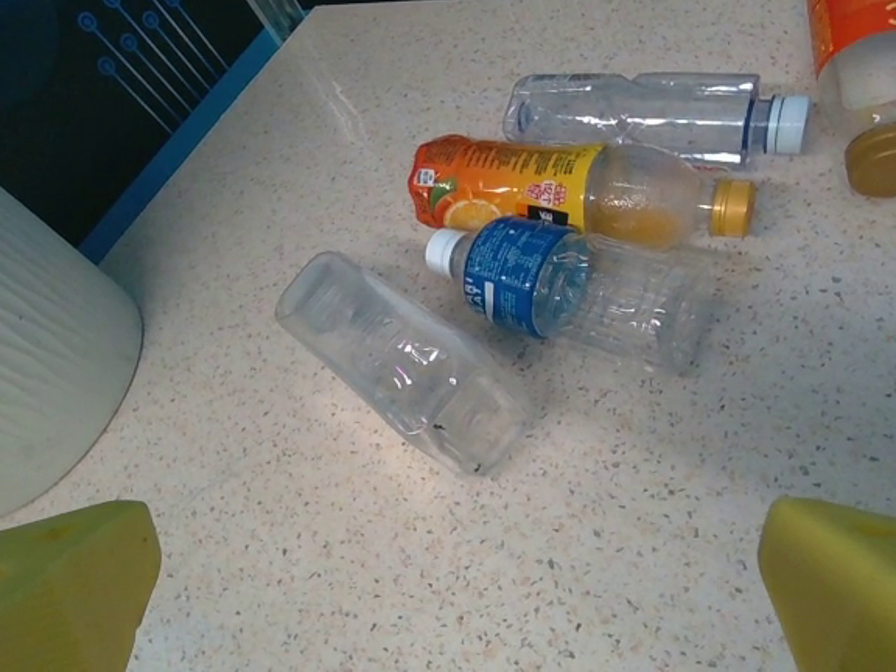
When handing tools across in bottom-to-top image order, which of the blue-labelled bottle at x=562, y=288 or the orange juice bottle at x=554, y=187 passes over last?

the orange juice bottle

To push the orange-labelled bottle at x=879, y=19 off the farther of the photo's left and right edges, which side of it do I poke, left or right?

right

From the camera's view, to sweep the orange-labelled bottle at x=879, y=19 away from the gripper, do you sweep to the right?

yes

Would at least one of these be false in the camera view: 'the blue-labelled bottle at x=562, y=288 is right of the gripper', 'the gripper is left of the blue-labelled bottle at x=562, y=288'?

no

